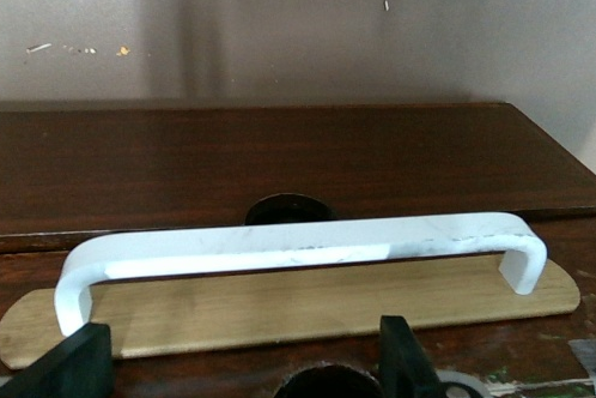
Q1. Lining up with the white handle — what's the left/right and up/down move for the gripper? Use a full sentence.
A1. Centering the claw on the white handle means moving it 0.1 cm to the left and 3.6 cm up.

Q2. Tell me how far into the scene the white handle sits, measured from the camera. Use a full sentence.
A2. The range from the camera to the white handle is 13.8 cm.

